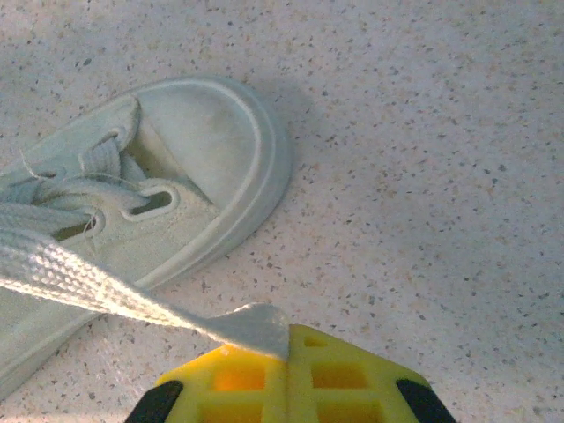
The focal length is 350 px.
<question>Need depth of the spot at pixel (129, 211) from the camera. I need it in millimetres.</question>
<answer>Approx. 139 millimetres.</answer>
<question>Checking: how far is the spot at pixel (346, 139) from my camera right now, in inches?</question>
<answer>Approx. 7.9 inches.</answer>
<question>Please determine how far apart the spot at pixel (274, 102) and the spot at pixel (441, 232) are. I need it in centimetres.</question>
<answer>Approx. 12.1 centimetres.</answer>
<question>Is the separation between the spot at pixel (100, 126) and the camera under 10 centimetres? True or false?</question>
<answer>False.</answer>
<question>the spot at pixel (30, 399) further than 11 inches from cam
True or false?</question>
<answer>False.</answer>
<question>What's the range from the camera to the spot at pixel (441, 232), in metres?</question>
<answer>Approx. 0.192 metres.</answer>
